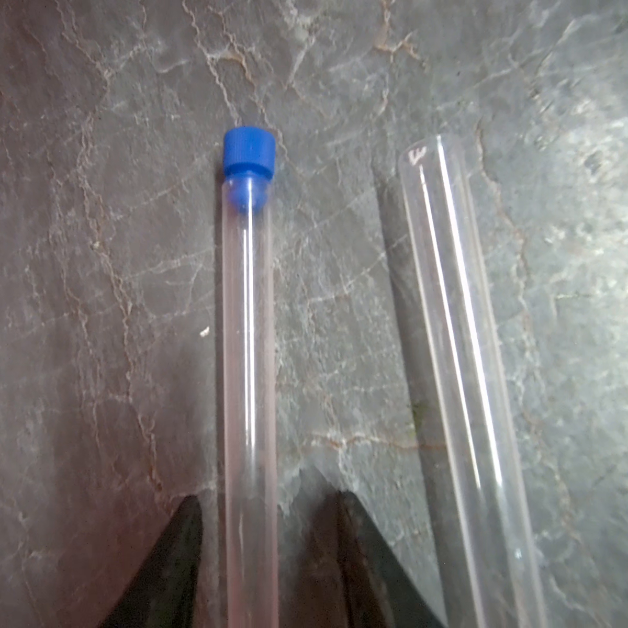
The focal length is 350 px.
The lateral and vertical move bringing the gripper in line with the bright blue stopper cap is 0.6 cm left and 8.3 cm up.
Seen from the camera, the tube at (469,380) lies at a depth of 9.2 cm.
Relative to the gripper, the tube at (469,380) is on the right.
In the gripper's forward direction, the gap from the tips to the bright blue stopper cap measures 4.8 cm.
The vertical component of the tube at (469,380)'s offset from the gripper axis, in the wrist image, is 3.1 cm up.
